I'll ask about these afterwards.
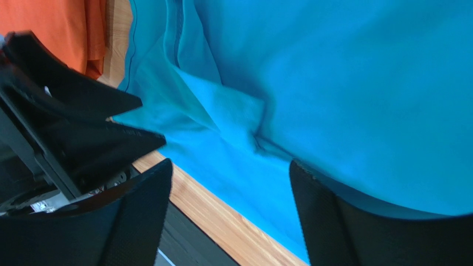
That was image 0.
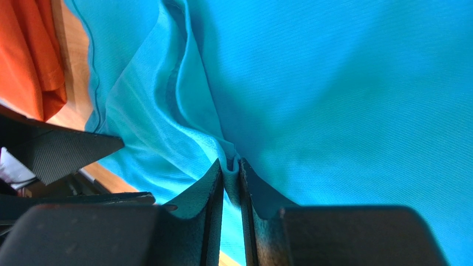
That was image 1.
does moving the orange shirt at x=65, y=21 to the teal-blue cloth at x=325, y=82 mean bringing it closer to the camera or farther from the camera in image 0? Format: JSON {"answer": "closer"}
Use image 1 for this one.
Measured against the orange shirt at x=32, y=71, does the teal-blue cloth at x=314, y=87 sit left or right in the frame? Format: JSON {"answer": "right"}
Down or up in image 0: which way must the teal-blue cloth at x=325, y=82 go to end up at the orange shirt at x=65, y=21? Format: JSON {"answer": "up"}
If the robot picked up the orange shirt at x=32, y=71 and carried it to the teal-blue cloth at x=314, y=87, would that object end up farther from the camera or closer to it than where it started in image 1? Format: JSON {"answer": "closer"}
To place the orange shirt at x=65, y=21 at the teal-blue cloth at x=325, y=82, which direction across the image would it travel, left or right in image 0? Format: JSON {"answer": "right"}
